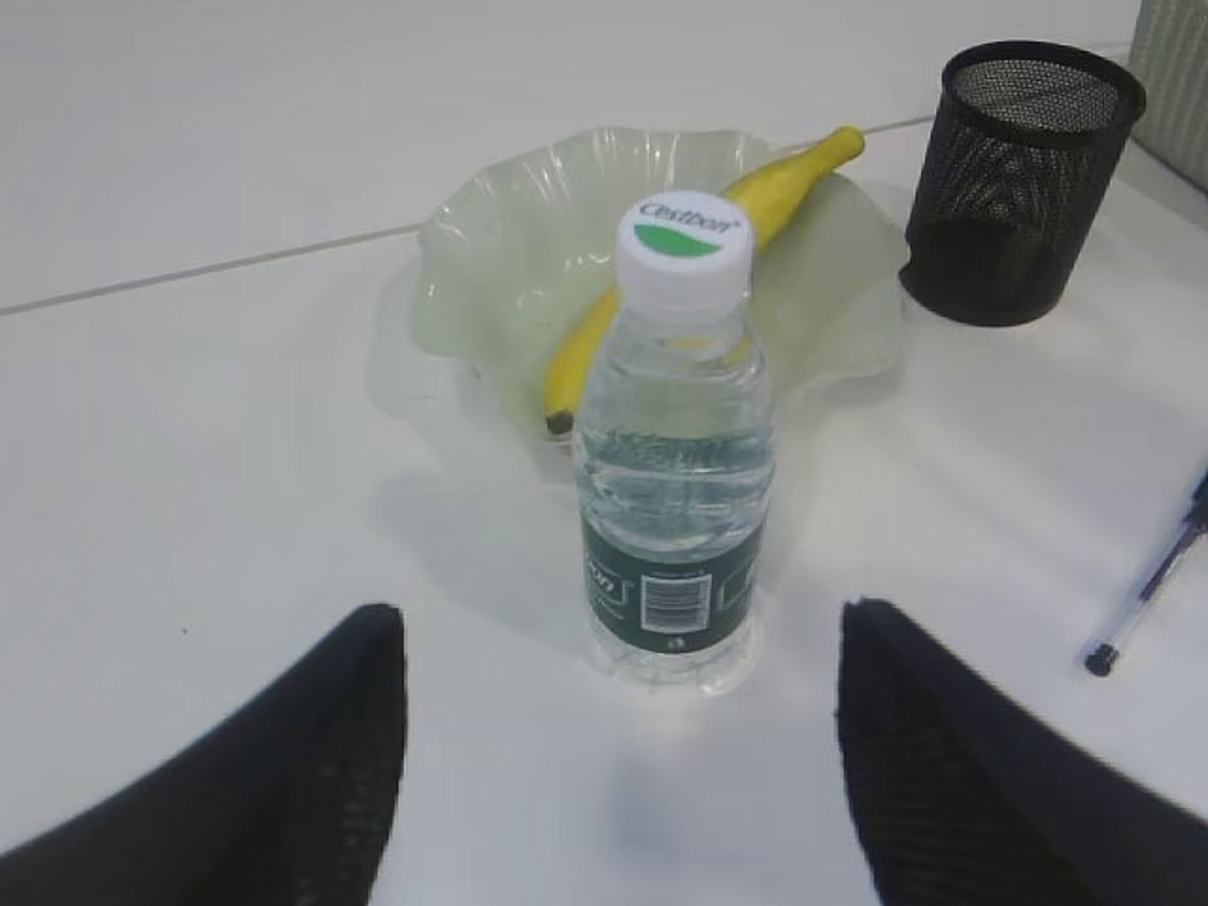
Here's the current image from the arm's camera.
- Would the banana need a longer hook than the bottle @ (672, 425) to pull it in to the camera?
- yes
- If the gripper always grabs whichever remaining object is closest to the camera, would it grab the bottle @ (672, 425) later than the banana?
- no
